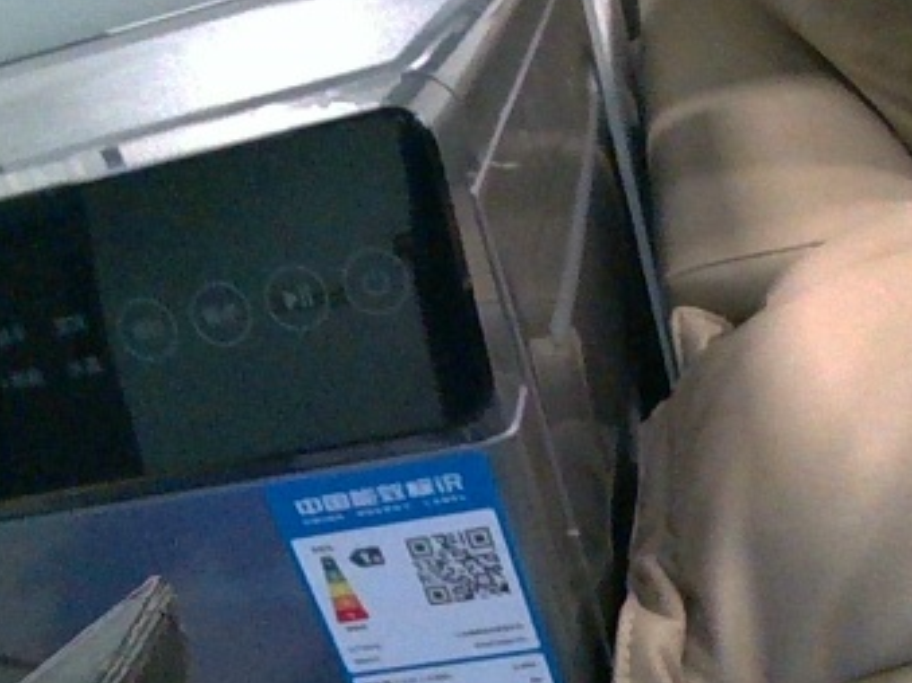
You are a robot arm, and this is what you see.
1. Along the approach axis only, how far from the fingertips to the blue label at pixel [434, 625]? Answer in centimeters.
16.7 cm
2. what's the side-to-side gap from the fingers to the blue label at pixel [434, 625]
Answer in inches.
Left 1.2 in
